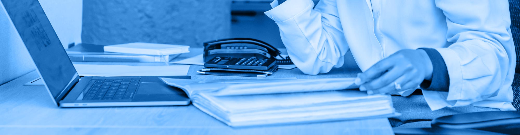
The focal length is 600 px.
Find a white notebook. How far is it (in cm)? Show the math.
Pixel: (147, 48)
Opposite edges: (103, 47), (188, 50)
Size in the image = sqrt((188 - 103)^2 + (50 - 47)^2) = 85 px
Physical size: about 20.9 cm
Depth = focal length * physical size / size in the image = 600 * 20.9 / 85 = 147.5 cm
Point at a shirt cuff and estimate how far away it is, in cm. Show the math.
Pixel: (436, 72)
Opposite edges: (434, 49), (438, 90)
Size in the image = sqrt((438 - 434)^2 + (90 - 49)^2) = 41 px
Physical size: about 6.6 cm
Depth = focal length * physical size / size in the image = 600 * 6.6 / 41 = 96.6 cm
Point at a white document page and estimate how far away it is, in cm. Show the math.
Pixel: (130, 70)
Opposite edges: (76, 69), (187, 70)
Size in the image = sqrt((187 - 76)^2 + (70 - 69)^2) = 111 px
Physical size: about 23.1 cm
Depth = focal length * physical size / size in the image = 600 * 23.1 / 111 = 124.9 cm
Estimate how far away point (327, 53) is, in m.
1.305
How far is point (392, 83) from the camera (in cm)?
89.3
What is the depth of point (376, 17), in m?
1.250
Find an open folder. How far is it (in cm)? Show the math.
Pixel: (281, 100)
Opposite edges: (163, 79), (392, 104)
Size in the image = sqrt((392 - 163)^2 + (104 - 79)^2) = 230 px
Physical size: about 32.6 cm
Depth = focal length * physical size / size in the image = 600 * 32.6 / 230 = 85.0 cm
